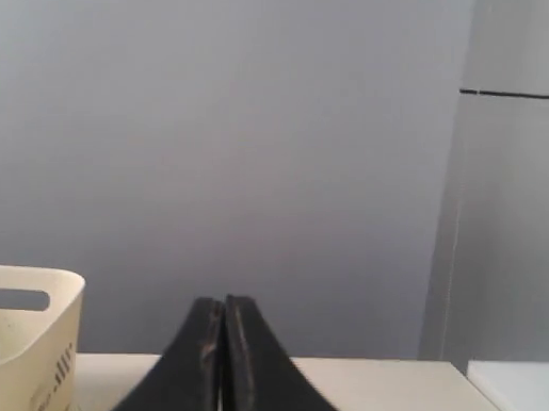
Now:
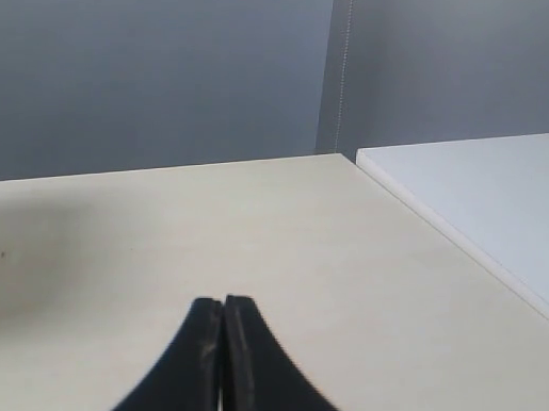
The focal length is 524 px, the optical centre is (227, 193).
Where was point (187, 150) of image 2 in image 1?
[284, 330]
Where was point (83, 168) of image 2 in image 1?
hidden
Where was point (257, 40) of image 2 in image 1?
[359, 232]
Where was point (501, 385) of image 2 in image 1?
out of view
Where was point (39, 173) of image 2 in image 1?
[143, 339]
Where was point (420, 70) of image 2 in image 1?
[530, 277]
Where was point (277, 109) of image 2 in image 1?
[377, 298]
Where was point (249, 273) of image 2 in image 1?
out of view
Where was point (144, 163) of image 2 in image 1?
hidden
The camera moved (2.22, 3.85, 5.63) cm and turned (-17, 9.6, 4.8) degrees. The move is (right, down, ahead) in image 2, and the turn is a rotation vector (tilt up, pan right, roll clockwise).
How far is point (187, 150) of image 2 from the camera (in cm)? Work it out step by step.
Match in image 1: (284, 330)
Lens distortion: small
Corrected for the turn = (284, 330) rotated by (17, -9.6, -4.8) degrees = (199, 170)
Parallax in y = 170 − 150 = 20 px
Pixels from centre = 170 − 193 = -23 px
Depth = (focal length × move down − pixels from centre × move ahead) ÷ parallax = (524 × 3.85 − (-23) × 5.63) ÷ 20 = (2017.4 − (-129.49)) ÷ 20 = 2146.89 ÷ 20 = 107.3 cm
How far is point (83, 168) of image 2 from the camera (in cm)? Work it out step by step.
Match in image 1: hidden, so can't triangulate
Depth ≈ 103.8 cm
